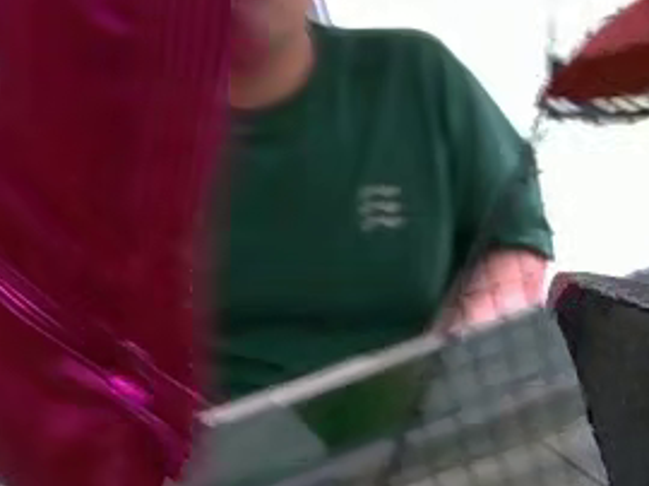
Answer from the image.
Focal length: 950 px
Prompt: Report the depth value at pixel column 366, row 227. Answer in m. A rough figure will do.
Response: 0.89 meters

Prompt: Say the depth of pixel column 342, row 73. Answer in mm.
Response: 893 millimeters

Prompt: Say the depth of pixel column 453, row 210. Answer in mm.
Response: 919 millimeters

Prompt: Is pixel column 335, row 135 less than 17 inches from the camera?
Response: Nope

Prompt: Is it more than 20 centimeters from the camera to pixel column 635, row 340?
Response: Nope

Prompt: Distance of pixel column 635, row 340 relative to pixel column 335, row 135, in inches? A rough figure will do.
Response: 31 inches

